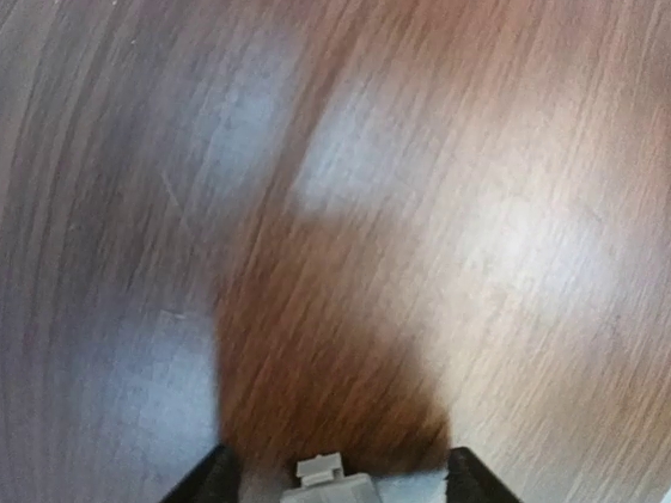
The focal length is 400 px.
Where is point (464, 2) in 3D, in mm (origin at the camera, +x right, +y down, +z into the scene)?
(33, -65, 88)

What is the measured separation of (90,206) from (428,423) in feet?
0.338

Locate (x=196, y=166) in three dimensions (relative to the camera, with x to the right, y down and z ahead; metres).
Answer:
(-0.032, -0.020, 0.088)

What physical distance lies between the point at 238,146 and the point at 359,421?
73 mm

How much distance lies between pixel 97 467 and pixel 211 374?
5.3 cm

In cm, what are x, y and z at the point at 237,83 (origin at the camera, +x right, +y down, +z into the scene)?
(-2.3, -4.0, 8.7)

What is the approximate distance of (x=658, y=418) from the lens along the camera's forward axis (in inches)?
3.99

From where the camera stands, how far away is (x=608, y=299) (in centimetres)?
9.6

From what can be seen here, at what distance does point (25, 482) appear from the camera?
94 mm

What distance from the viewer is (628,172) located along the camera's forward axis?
0.306 feet

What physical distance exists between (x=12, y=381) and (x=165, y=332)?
6.0 cm

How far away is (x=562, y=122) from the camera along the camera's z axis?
9.1 centimetres

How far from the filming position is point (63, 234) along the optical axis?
0.289 feet

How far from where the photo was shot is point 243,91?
0.287 ft

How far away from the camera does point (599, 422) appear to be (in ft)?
0.327

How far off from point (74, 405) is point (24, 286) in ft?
0.120

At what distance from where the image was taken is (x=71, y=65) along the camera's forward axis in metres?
0.084

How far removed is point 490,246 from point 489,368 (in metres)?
0.032
